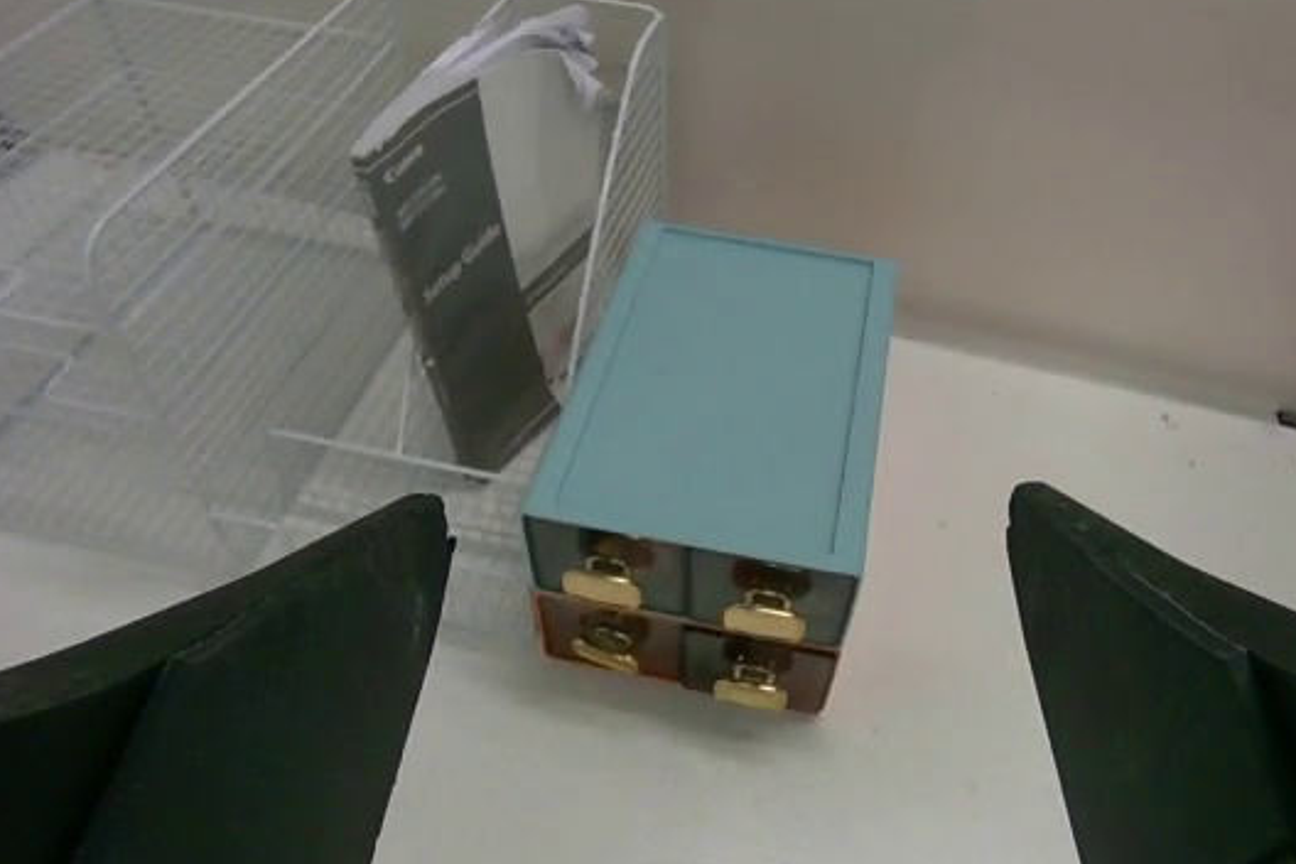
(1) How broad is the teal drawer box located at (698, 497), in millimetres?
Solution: Around 158 mm.
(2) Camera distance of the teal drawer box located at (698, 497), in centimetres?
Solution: Around 46.7 cm.
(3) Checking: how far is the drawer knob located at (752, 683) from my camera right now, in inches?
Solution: Around 20.2 in.
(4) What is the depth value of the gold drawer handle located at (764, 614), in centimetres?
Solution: Around 45.5 cm.
